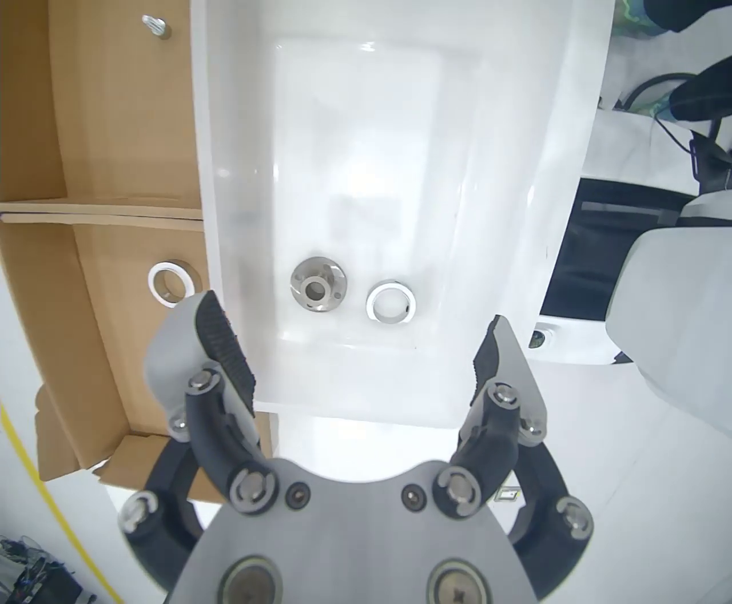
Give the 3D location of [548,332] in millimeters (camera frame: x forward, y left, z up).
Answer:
(635, -455, -62)

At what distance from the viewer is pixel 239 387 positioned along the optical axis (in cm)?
9.0

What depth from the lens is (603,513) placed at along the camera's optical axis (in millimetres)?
1396

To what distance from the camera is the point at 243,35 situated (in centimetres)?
17.3

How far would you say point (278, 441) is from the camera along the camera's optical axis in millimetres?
354

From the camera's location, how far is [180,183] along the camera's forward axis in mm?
246

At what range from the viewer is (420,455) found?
1.184ft

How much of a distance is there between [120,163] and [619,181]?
82.9 centimetres

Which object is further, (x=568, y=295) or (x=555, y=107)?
(x=568, y=295)

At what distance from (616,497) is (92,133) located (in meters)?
2.335

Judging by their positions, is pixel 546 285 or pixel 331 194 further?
pixel 546 285

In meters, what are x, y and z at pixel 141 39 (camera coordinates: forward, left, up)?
(0.204, 0.181, 0.224)

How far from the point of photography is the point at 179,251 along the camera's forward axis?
0.883ft

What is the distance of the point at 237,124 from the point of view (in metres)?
0.179

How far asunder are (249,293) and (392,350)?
0.521 feet

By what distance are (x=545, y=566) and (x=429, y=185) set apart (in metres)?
0.250

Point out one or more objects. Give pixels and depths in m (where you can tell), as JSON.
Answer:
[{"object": "cardboard box", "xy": [98, 297], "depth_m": 0.293}, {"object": "flanged hub", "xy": [319, 285], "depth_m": 0.260}, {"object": "ring", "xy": [391, 300]}]

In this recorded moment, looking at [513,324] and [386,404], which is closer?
[386,404]
